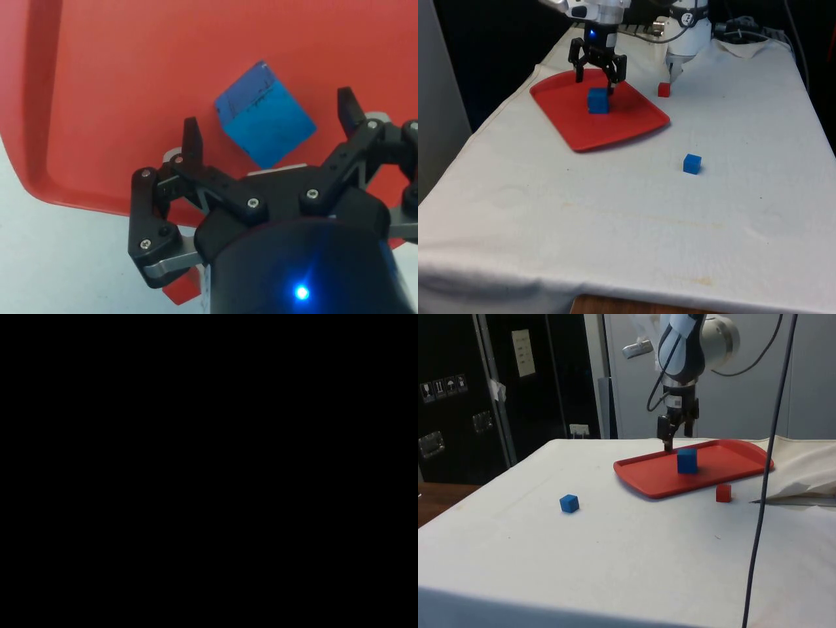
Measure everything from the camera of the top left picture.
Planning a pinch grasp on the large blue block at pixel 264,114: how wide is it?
roughly 4.9 cm
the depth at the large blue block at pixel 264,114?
roughly 26.6 cm
